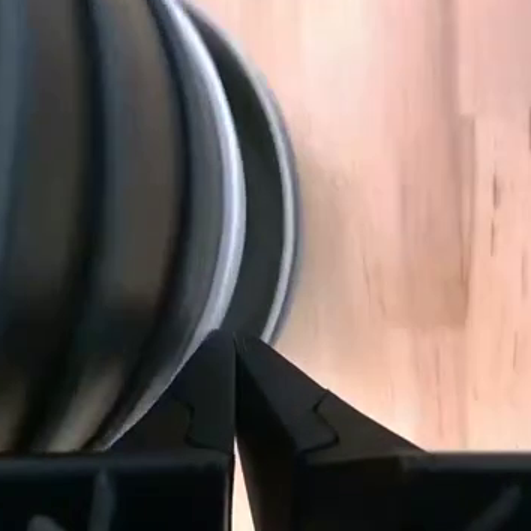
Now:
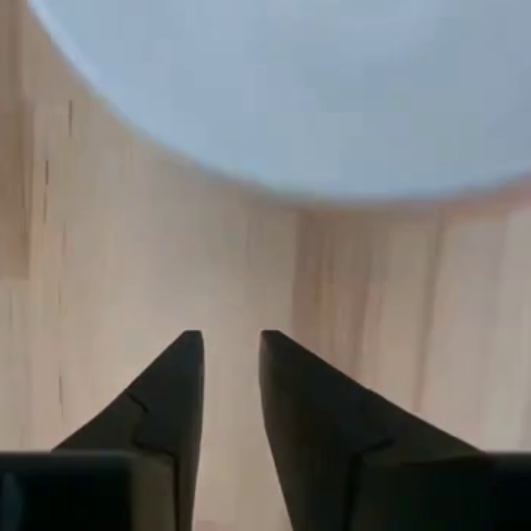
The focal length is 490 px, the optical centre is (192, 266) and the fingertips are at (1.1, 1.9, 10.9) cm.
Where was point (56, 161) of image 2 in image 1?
[509, 180]
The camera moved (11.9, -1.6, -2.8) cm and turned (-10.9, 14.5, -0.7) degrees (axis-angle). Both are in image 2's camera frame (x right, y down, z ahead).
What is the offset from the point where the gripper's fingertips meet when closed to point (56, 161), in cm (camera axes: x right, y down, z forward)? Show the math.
Match in image 1: (509, 180)
Lens distortion: small
Without the rotation = (509, 180) rotated by (10.9, -14.5, 0.7) degrees = (367, 99)
Shift in x = 367 - 56 = 311 px
Pixels from centre = 367 - 192 = 175 px
Depth = (focal length × move right - pixels from centre × move ahead) / shift = (490 × 11.9 - 175 × (-2.8)) / 311 = (5831 - (-490)) / 311 = 6321 / 311 = 20.3 cm
Right of the camera = (x - centre x) × depth / focal length = (56 - 192) × 20.3 / 490 = -5.6 cm
Down from the camera = (y - centre y) × depth / focal length = (161 - 266) × 20.3 / 490 = -4.3 cm
From the fingertips = (right, down, depth) - fingertips = (-5.6, -4.3, 20.3) - (1.1, 1.9, 10.9) = (-6.7, -6.2, 9.4) cm
Between the fingers? no
